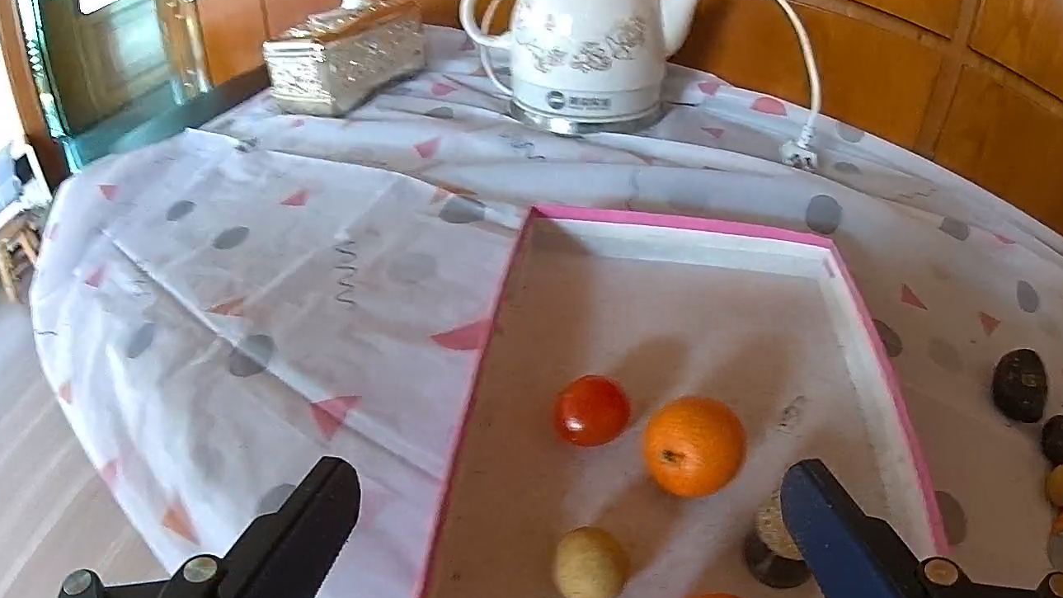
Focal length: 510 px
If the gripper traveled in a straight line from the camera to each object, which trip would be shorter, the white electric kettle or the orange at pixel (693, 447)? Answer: the orange
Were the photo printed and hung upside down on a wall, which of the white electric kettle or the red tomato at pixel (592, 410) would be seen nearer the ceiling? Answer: the red tomato
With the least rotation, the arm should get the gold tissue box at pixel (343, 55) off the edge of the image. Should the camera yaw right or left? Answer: right
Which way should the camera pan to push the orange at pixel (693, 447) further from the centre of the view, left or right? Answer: left
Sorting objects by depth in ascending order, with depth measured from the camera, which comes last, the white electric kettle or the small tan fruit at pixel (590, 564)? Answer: the white electric kettle
